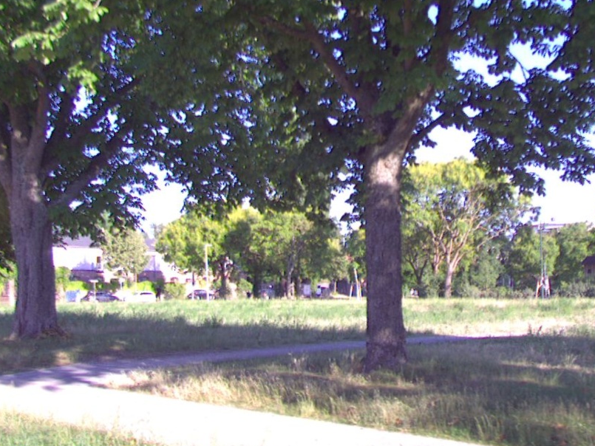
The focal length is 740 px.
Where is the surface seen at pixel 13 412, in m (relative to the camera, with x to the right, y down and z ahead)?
(-3.75, 2.45, 9.80)

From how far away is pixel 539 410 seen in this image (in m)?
7.38

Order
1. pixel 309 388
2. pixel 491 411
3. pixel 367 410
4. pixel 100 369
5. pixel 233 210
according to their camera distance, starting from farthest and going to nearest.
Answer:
pixel 233 210, pixel 100 369, pixel 309 388, pixel 367 410, pixel 491 411

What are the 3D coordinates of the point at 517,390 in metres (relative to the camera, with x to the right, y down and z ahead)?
(2.60, 1.93, 8.48)

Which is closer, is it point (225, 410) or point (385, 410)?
point (385, 410)

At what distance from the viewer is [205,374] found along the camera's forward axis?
499 inches

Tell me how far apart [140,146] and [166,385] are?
28.0 feet

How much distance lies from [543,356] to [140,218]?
1344cm

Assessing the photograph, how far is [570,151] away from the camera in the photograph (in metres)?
11.3

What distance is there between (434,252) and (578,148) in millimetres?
38575

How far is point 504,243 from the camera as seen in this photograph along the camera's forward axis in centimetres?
5042

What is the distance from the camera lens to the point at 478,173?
39.8ft

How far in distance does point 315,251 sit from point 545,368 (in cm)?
4693

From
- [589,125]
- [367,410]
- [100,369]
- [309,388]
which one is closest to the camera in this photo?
[367,410]

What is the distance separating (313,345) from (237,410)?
31.2 feet

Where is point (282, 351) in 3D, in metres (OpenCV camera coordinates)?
(-0.32, 2.84, 16.57)

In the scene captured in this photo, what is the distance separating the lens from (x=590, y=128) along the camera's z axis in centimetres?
1018

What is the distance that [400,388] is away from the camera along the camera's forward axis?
29.1 ft

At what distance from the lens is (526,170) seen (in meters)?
10.9

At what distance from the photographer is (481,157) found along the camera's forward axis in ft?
39.1

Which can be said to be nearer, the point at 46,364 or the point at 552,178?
the point at 552,178

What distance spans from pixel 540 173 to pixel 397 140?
14.7 feet

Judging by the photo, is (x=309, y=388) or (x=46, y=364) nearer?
(x=309, y=388)
